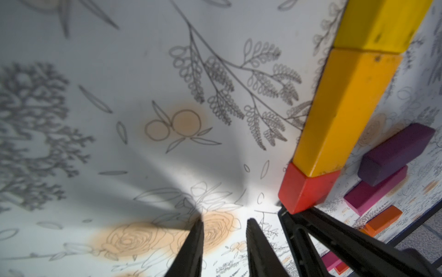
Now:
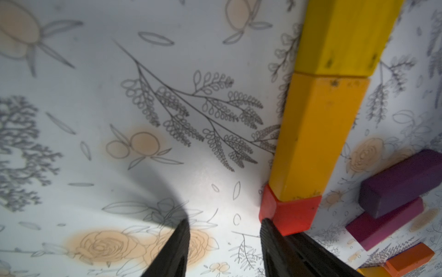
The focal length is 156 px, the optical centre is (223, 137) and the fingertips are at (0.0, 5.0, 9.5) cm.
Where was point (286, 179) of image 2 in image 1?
[317, 155]
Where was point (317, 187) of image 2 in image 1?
[339, 161]
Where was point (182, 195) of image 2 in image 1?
[215, 177]
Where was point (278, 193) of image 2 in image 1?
[308, 170]
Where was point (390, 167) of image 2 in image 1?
[386, 140]
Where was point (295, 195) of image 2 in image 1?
[321, 170]
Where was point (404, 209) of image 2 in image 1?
[393, 176]
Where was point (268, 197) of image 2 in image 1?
[293, 174]
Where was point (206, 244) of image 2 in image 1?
[230, 225]
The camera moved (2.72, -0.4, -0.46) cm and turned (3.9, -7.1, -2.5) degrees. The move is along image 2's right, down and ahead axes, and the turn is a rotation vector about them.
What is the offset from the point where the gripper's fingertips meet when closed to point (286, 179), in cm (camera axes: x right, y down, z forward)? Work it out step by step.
Same point in image 1: (317, 155)
Lens distortion: small
Corrected for the turn = (317, 155) rotated by (-3.9, 7.1, 2.5) degrees = (346, 173)
Shift in x = 346 - 286 = 60 px
Pixels from centre = 346 - 223 = 123 px
Depth = (focal length · move right - pixels from centre · move ahead) / shift = (156 · 2.72 - 123 · (-0.46)) / 60 = (424.32 - (-56.58)) / 60 = 480.9 / 60 = 8.0 cm
Right of the camera ≈ 3.2 cm
Down from the camera ≈ 2.0 cm
Offset = (right, down, depth) - fingertips = (3.2, 2.0, 8.0) - (0.0, 5.0, 9.5) = (3.2, -3.0, -1.5) cm
If I closed now, would that point be between the fingertips? no
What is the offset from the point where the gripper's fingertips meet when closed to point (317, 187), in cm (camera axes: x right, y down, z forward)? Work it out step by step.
Same point in image 1: (339, 161)
Lens distortion: small
Corrected for the turn = (339, 161) rotated by (-3.9, 7.1, 2.5) degrees = (373, 182)
Shift in x = 373 - 317 = 56 px
Pixels from centre = 373 - 223 = 150 px
Depth = (focal length · move right - pixels from centre · move ahead) / shift = (156 · 2.72 - 150 · (-0.46)) / 56 = (424.32 - (-69)) / 56 = 493.32 / 56 = 8.8 cm
Right of the camera ≈ 5.3 cm
Down from the camera ≈ 2.6 cm
Offset = (right, down, depth) - fingertips = (5.3, 2.6, 8.8) - (0.0, 5.0, 9.5) = (5.3, -2.4, -0.7) cm
If I closed now, would that point be between the fingertips? no
